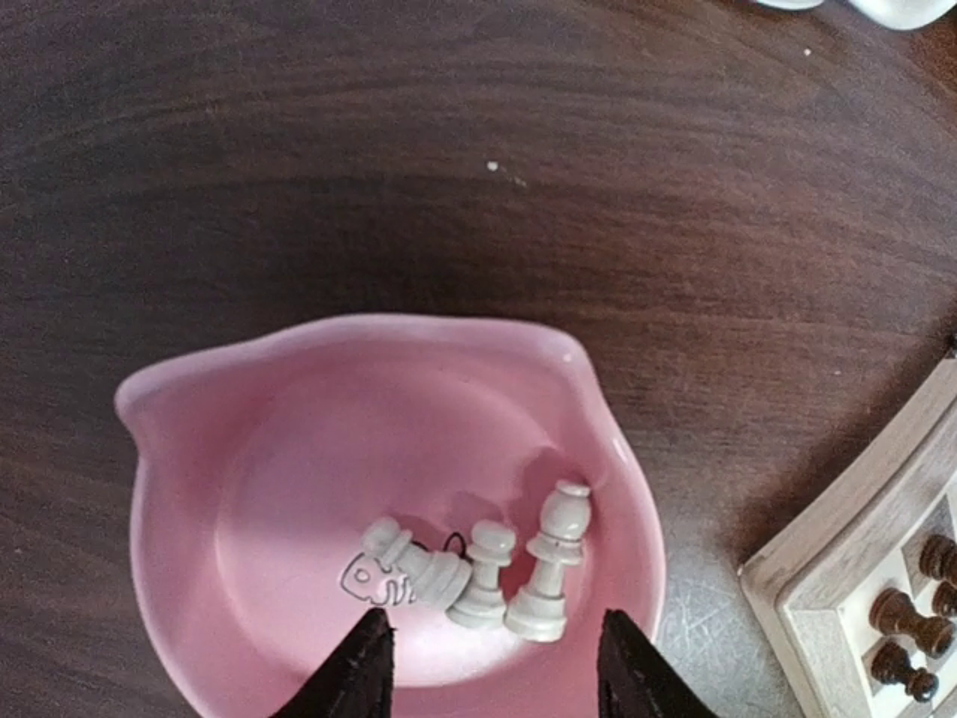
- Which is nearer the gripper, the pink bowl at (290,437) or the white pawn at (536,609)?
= white pawn
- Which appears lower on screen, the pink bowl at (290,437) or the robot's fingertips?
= the robot's fingertips
